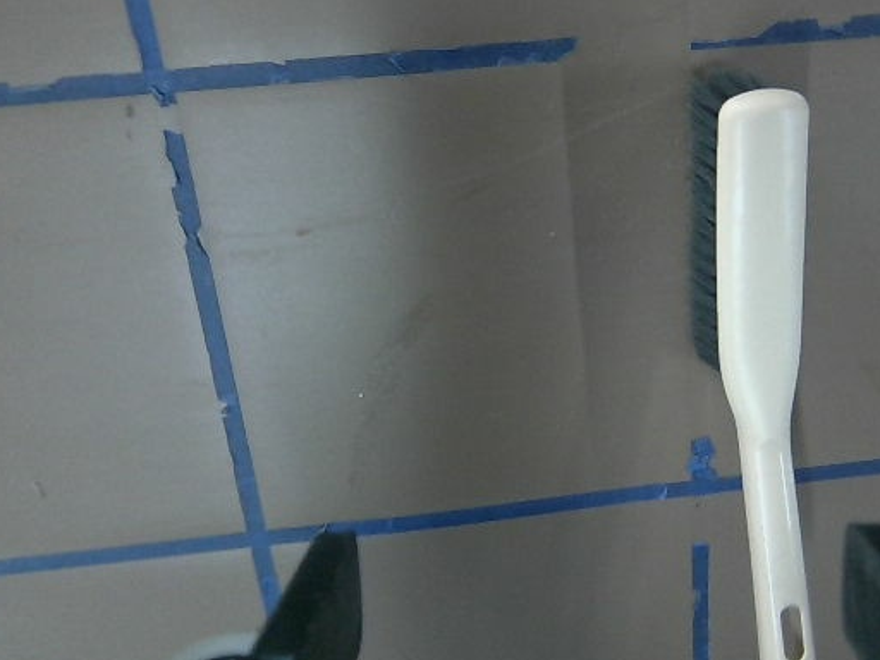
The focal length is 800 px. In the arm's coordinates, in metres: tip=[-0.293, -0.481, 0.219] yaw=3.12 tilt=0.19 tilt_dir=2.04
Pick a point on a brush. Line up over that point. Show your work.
Brush: at (748, 126)
Where the gripper would land: (517, 246)
Offset right in the image ≈ 0.092 m
Offset up in the image ≈ 0.061 m
Image right, in the arm's axes = (cos(yaw), sin(yaw)) = (cos(3.12), sin(3.12)) = (-1.000, 0.022)
Image up, in the arm's axes = (-sin(yaw), cos(yaw)) = (-0.022, -1.000)
Move = offset right * image right + offset up * image up = 0.092 * (-1.000, 0.022) + 0.061 * (-0.022, -1.000) = (-0.093, -0.059) m
Goal = tip + move = (-0.293, -0.481) + (-0.093, -0.059) = (-0.386, -0.540) m
Length of the move = sqrt((-0.093)^2 + (-0.059)^2) = 0.110 m
Already lined up (within 0.02 m)? 0.110 >= 0.02, so no
